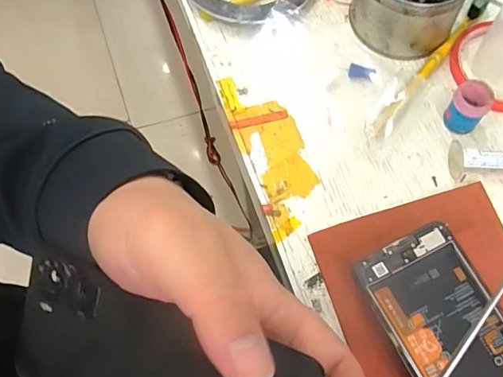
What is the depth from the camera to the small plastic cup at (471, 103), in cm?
36.2
